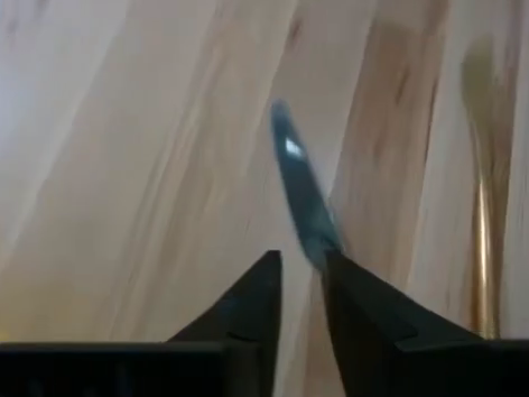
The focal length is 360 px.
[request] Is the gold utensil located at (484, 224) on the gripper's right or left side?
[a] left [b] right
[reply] b
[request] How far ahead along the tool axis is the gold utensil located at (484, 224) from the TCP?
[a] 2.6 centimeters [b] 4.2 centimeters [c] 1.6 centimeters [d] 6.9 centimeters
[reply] d
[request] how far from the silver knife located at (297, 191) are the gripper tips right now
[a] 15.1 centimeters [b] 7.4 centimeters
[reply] b
